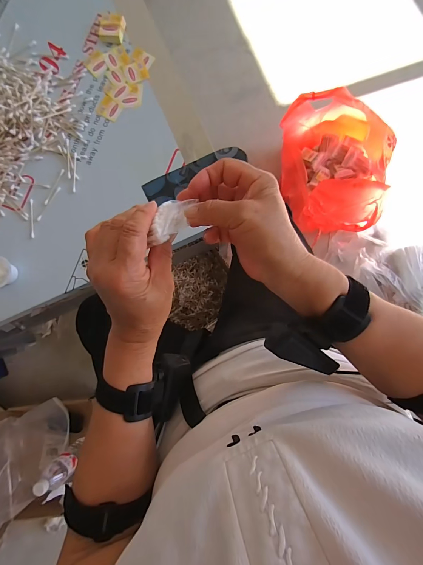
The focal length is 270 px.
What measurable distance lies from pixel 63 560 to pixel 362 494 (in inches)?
10.02

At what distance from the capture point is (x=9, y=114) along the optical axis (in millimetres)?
479

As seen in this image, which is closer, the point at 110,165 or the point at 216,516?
the point at 216,516

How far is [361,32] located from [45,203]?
127.1 cm

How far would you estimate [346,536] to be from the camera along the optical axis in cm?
12.7

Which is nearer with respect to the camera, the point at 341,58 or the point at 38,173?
the point at 38,173

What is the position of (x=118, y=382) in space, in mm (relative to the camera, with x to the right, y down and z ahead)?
(-87, 94, 258)

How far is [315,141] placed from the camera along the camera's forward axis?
2.950 feet

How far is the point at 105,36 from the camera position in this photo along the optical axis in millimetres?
517

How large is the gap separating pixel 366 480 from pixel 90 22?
0.79 metres

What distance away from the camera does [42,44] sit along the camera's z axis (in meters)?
0.53

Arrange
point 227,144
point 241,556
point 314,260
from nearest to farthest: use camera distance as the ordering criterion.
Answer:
point 241,556, point 314,260, point 227,144

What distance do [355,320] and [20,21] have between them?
79.1 cm

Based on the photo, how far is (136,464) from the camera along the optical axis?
10.14 inches

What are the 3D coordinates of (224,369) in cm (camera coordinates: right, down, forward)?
(1.6, 10.0, 31.7)

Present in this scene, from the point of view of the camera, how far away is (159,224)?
0.23m

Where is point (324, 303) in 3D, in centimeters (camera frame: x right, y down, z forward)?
(9.4, 1.7, 22.7)

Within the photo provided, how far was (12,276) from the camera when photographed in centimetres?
47.6

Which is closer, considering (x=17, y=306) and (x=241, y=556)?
(x=241, y=556)

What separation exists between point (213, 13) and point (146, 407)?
4.432 feet

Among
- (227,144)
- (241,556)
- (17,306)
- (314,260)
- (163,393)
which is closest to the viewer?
(241,556)

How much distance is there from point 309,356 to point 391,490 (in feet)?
0.40

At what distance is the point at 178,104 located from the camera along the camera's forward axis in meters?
0.51
